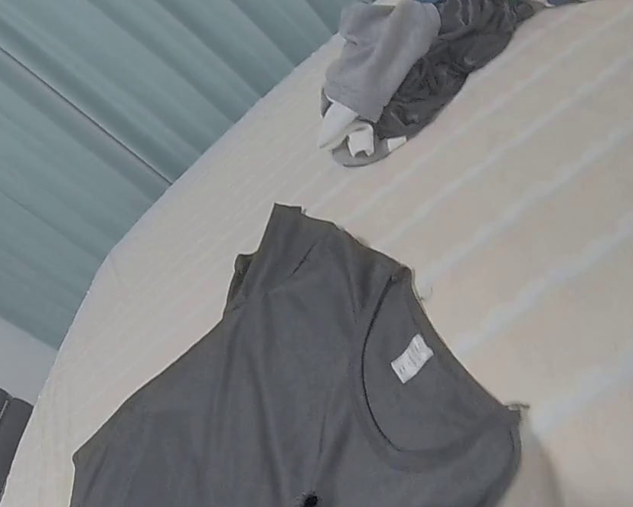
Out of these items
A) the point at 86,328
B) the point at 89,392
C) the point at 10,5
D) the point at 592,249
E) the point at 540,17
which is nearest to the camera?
the point at 592,249

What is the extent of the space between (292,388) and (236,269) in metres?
0.233

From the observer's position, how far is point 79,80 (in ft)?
5.076

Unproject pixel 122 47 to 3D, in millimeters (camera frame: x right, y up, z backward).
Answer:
(-788, 891, -1501)

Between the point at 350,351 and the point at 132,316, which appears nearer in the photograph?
the point at 350,351

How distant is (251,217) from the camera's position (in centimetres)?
67.3

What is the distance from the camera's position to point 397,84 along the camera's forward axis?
44.8cm

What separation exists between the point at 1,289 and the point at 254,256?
2518 mm

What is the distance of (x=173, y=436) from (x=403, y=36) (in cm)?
53.8

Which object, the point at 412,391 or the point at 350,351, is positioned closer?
the point at 412,391

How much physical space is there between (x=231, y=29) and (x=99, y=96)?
648 millimetres

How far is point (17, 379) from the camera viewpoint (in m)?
2.095

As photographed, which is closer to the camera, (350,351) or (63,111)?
(350,351)

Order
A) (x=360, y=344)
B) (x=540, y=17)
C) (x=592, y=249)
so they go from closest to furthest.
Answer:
(x=592, y=249), (x=360, y=344), (x=540, y=17)

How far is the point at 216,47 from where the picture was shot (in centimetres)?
155.9

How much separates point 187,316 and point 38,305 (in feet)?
7.589

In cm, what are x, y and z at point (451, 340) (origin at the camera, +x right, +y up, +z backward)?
(9.5, -5.8, -26.7)

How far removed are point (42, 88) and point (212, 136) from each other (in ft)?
2.703

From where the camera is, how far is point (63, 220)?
1928 millimetres

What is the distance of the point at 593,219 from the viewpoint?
0.250m

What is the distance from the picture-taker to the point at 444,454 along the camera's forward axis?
208 mm

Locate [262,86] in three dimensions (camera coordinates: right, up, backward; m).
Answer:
(-0.222, 0.717, -1.670)

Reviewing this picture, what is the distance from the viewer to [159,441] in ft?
1.371
